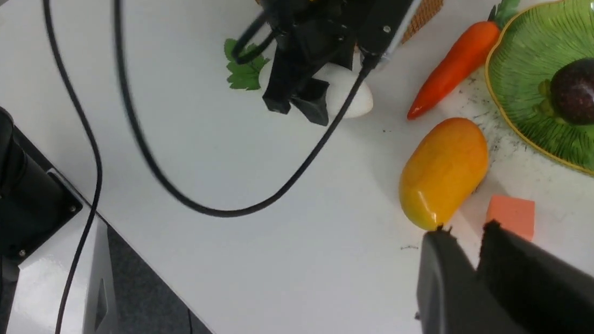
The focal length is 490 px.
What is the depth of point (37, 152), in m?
0.66
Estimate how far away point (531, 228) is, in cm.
42.7
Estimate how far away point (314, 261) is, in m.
0.48
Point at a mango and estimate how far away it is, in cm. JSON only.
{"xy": [444, 171], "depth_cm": 44.7}
